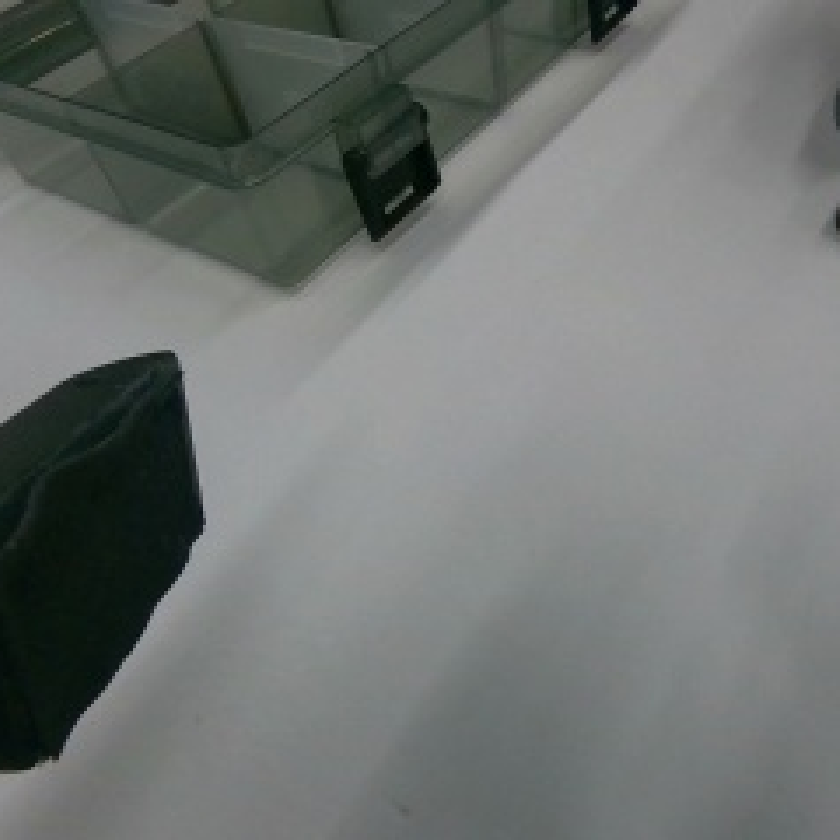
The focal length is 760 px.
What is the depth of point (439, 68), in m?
0.203
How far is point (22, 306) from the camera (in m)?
0.205
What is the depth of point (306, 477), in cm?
15.7
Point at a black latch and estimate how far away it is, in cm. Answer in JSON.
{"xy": [393, 169], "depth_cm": 19.2}
